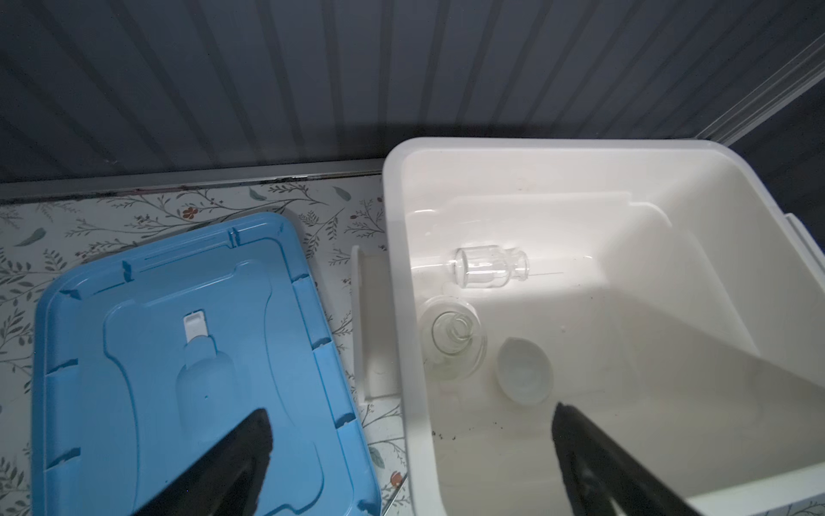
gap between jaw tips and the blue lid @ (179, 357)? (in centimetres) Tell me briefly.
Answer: 30.3 centimetres in a straight line.
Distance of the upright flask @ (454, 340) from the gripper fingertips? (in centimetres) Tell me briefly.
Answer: Estimated at 24.6 centimetres.
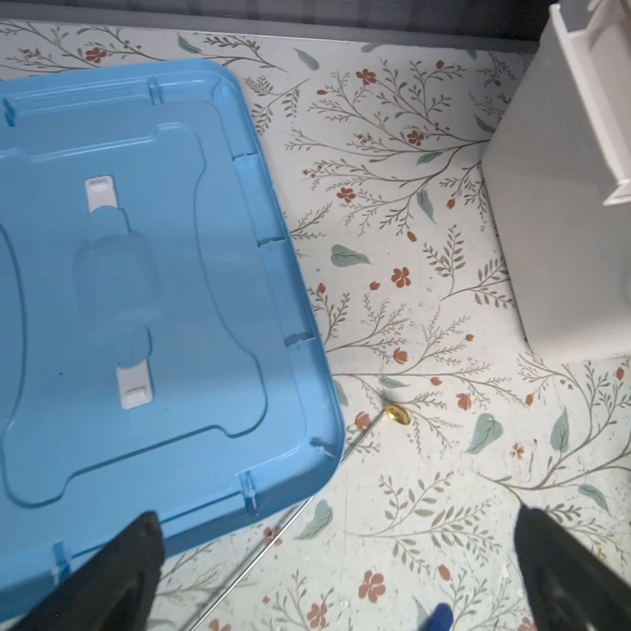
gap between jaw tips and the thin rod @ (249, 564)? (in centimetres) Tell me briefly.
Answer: 15.9 centimetres in a straight line.
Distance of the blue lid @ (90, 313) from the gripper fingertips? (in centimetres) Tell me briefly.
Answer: Estimated at 23.2 centimetres.
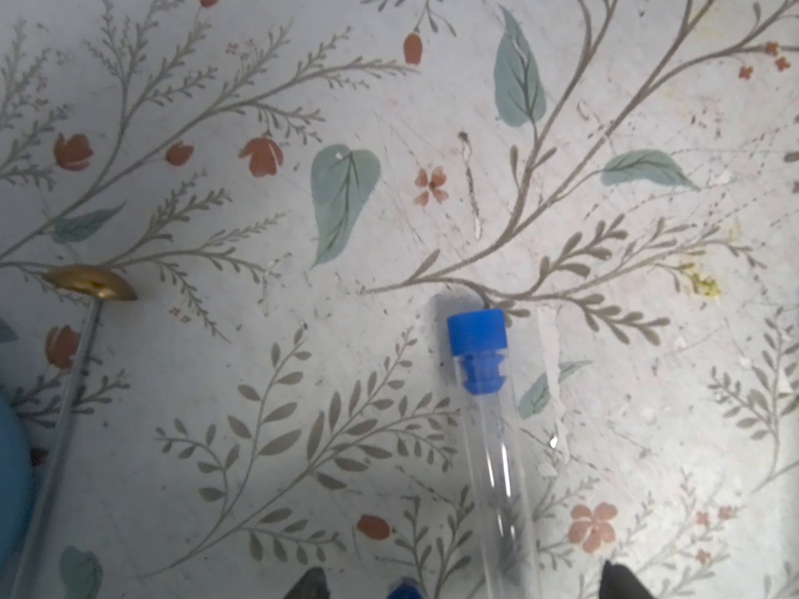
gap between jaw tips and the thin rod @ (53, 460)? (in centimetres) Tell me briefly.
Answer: 12.0 centimetres in a straight line.
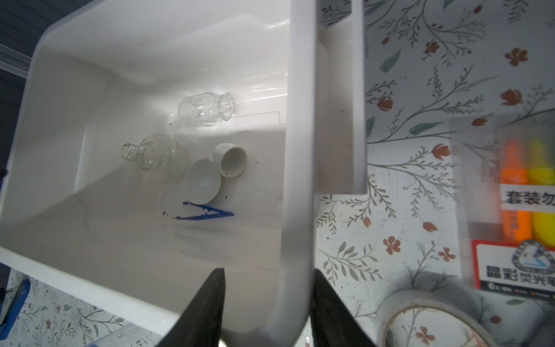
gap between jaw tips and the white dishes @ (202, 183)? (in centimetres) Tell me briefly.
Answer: 22.1 centimetres in a straight line.
